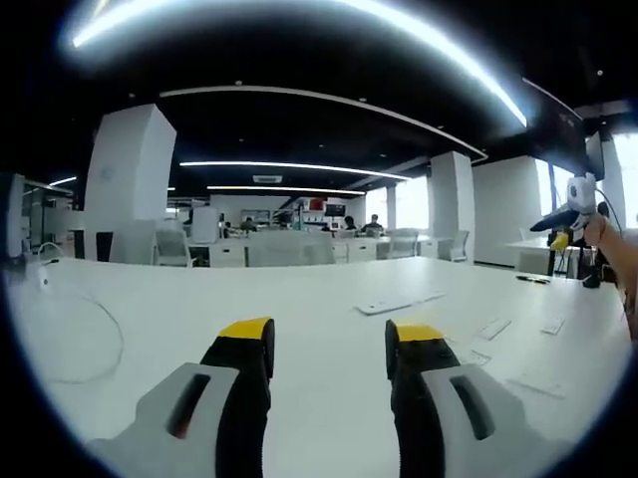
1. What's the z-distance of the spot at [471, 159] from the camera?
3.943 meters
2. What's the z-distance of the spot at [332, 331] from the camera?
0.362 meters
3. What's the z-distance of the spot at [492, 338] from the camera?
0.257 meters
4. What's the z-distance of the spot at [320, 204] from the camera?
4.949 meters
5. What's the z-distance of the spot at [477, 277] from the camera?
0.719 meters
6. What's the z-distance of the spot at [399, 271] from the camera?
0.934 meters
